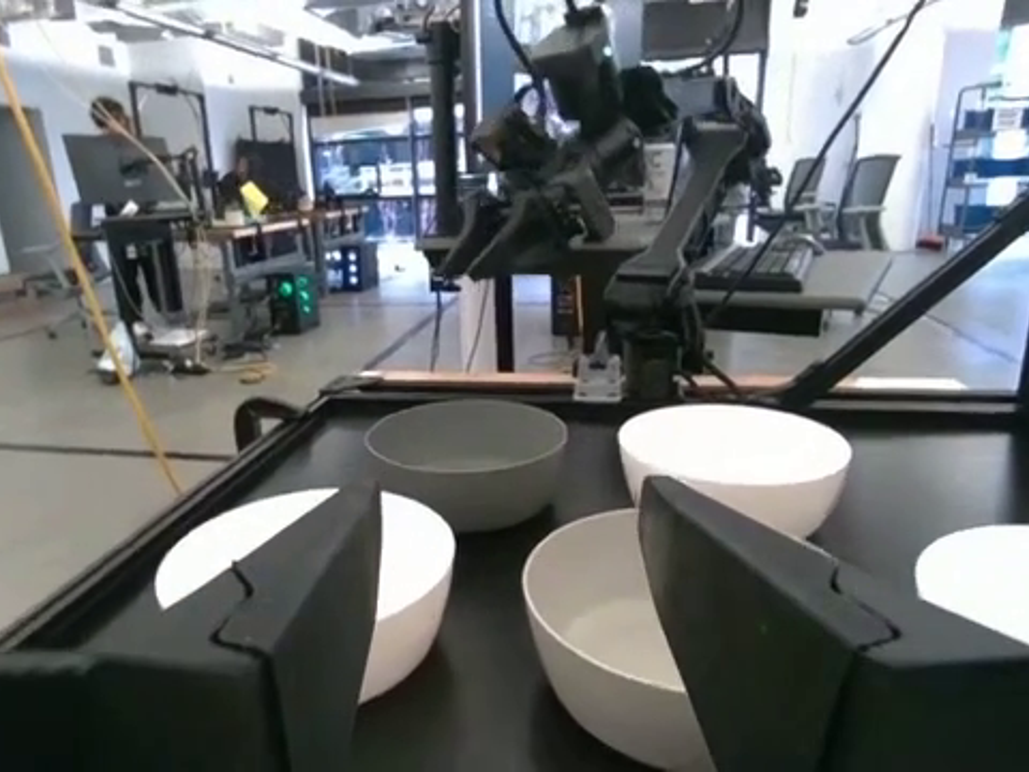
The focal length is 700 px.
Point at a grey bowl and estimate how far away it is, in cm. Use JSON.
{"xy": [468, 453], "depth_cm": 63.7}
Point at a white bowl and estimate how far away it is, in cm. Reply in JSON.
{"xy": [757, 457], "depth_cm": 53.5}
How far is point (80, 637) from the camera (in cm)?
41.8
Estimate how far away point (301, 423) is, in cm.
74.2
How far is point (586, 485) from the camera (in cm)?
58.2
